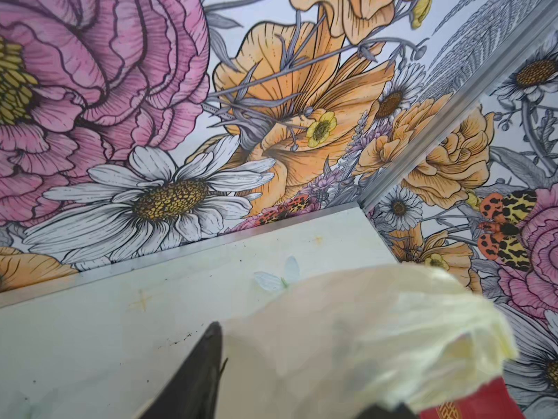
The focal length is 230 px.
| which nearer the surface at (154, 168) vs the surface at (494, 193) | the surface at (154, 168) |
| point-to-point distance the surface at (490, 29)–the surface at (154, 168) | 57cm |
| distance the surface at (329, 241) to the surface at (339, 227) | 6cm |
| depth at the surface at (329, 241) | 59cm |
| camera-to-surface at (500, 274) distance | 51cm |
